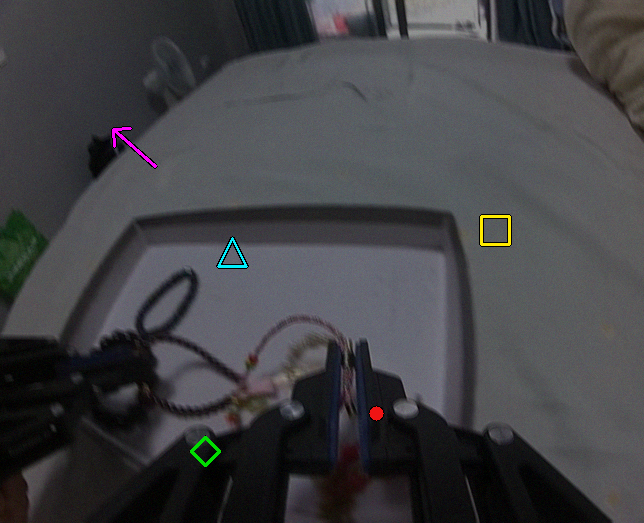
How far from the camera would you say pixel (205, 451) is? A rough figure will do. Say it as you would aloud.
Two inches.

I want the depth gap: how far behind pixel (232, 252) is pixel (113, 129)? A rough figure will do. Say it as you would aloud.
Thirty-eight inches.

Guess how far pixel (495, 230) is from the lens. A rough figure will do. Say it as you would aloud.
Eight inches.

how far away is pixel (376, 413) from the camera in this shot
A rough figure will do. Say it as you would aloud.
Three inches.

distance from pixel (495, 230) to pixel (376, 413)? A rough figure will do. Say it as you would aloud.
Seven inches.

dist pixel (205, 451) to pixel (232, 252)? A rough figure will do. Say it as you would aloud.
Eight inches.

